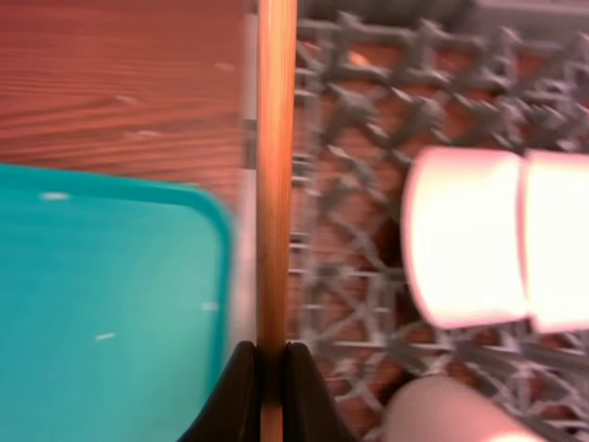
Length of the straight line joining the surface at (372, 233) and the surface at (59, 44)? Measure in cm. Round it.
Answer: The distance is about 31 cm.
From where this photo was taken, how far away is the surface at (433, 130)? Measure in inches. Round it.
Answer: The surface at (433, 130) sits about 13 in away.
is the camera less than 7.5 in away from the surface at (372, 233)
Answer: no
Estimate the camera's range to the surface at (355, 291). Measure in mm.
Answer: Close to 314 mm.
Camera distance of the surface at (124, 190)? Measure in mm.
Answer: Maybe 306 mm.
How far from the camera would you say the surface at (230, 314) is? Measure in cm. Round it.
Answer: Roughly 30 cm from the viewpoint.
